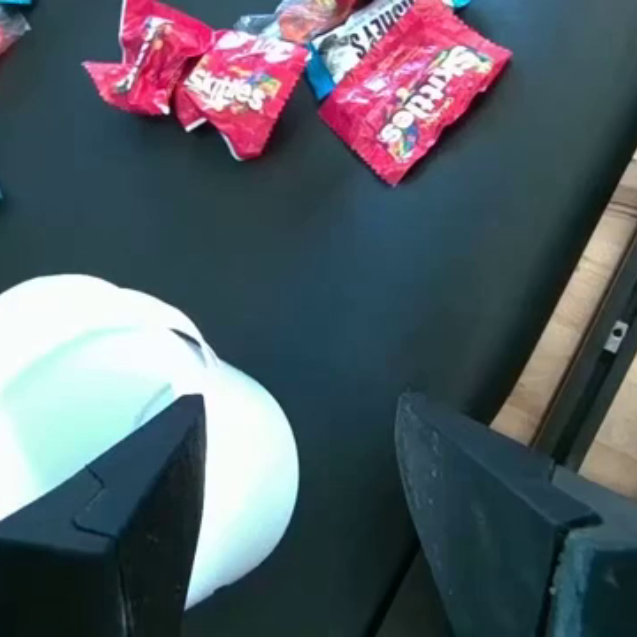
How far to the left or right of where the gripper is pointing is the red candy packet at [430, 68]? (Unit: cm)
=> right by 7.8 centimetres
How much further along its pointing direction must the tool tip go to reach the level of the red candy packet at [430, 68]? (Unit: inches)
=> 8.6 inches
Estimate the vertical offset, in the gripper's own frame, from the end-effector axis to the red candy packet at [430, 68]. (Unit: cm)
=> up by 7.3 centimetres
